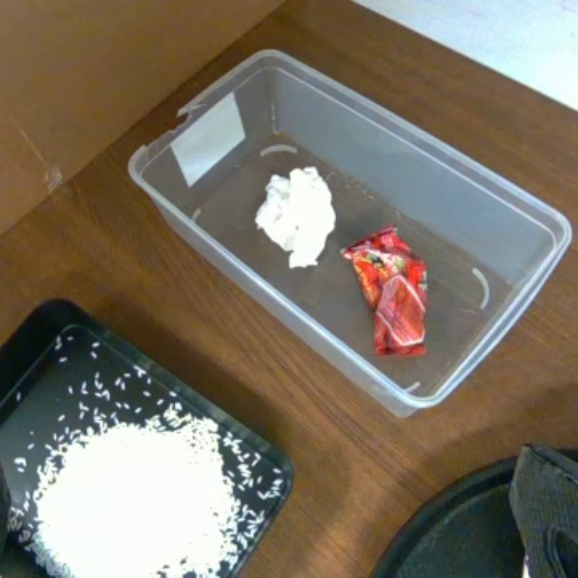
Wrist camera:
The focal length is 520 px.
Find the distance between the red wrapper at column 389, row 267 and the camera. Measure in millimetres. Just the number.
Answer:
450
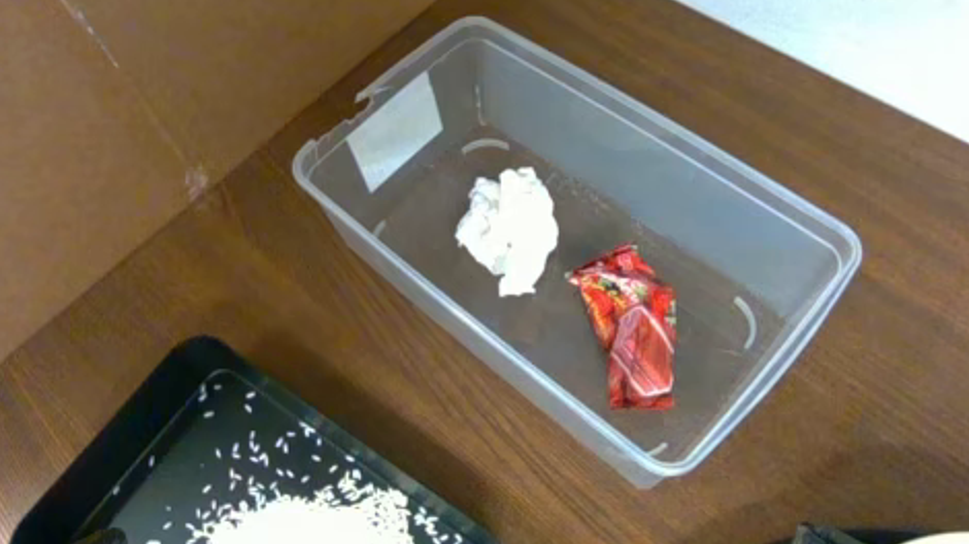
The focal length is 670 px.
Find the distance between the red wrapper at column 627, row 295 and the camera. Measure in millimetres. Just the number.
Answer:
450
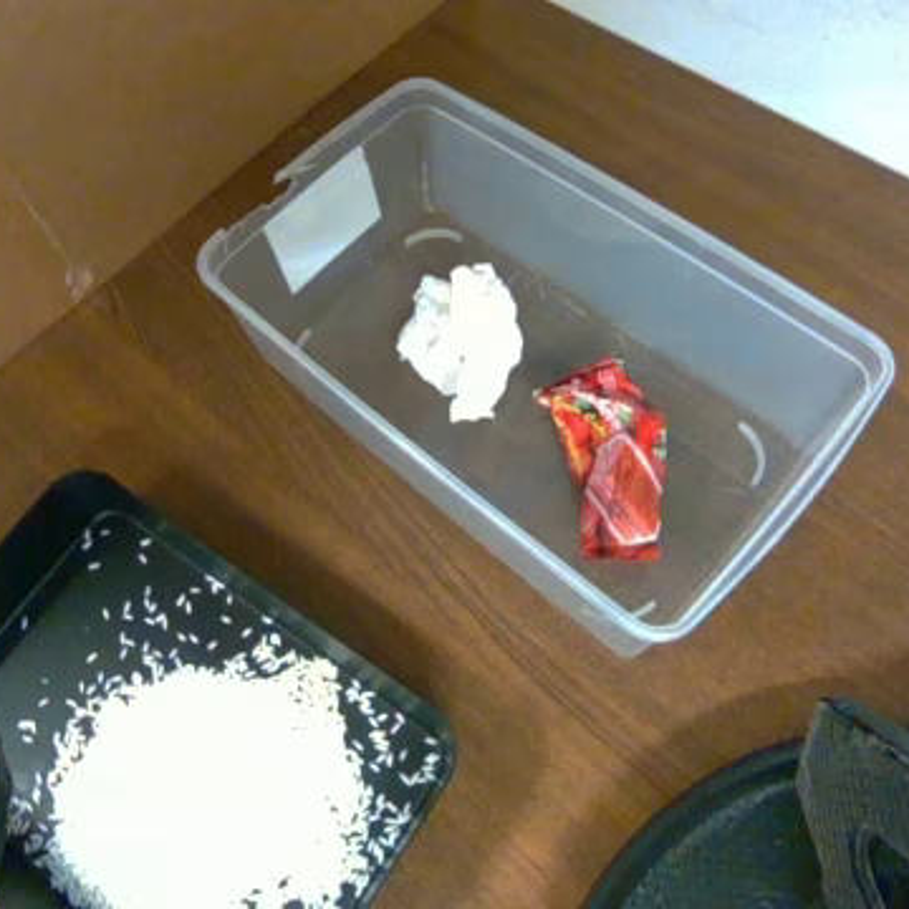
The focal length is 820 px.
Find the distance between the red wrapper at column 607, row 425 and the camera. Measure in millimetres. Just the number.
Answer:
441
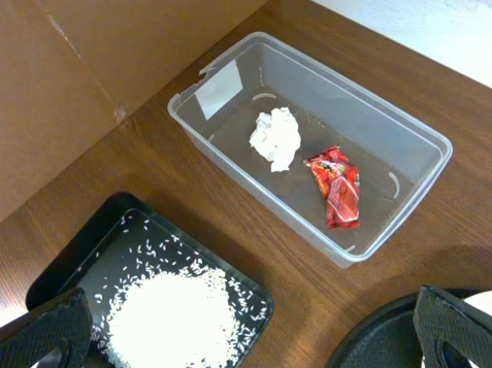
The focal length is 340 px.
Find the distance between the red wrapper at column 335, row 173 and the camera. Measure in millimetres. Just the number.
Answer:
449
